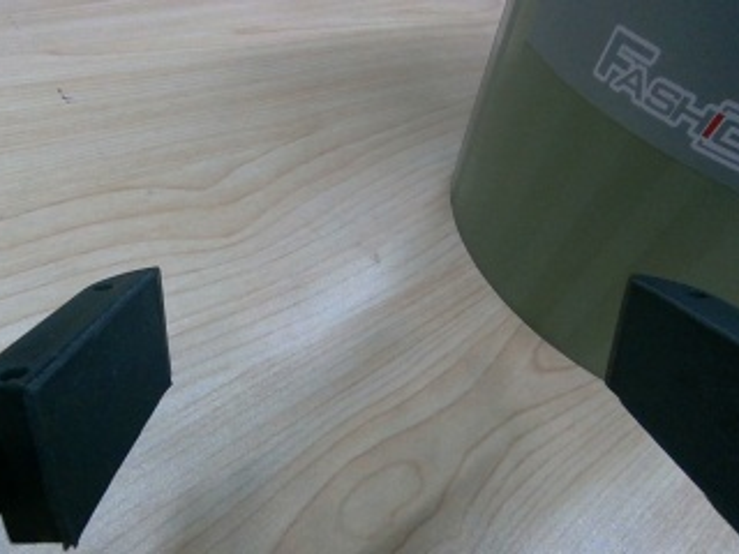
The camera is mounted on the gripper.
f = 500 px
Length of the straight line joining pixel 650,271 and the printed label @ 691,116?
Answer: 4.0 centimeters
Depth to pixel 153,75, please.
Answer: 21.5 centimeters
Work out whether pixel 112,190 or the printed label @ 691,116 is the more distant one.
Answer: pixel 112,190
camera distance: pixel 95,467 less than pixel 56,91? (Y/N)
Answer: Y
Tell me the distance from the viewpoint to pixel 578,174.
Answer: 13.1 centimeters
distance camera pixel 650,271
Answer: 12.9 centimeters
